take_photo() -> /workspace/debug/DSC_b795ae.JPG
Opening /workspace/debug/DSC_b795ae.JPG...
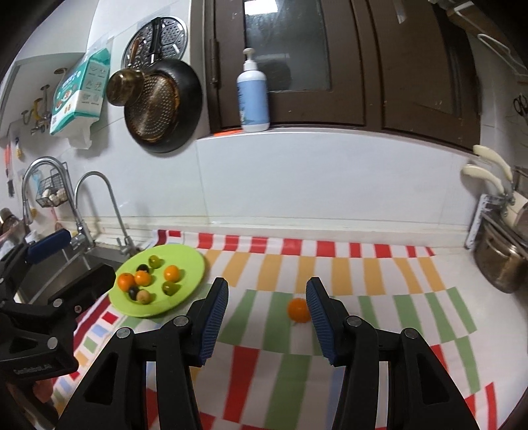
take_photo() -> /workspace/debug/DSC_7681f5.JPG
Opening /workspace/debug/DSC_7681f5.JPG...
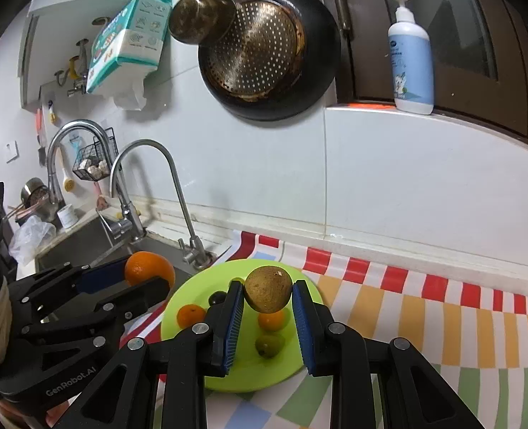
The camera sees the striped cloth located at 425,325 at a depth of 8.3 inches.
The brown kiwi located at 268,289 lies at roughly 4.3 inches from the camera.
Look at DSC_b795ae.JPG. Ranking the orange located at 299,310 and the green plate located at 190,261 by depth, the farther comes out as the green plate.
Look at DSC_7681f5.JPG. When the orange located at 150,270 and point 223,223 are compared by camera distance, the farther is point 223,223.
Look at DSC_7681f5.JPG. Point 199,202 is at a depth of 19.5 inches.
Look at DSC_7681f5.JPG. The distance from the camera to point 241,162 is 15.0 inches.
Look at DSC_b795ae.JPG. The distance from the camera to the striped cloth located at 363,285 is 13.1 inches.
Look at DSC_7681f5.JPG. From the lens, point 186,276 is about 15.6 inches away.
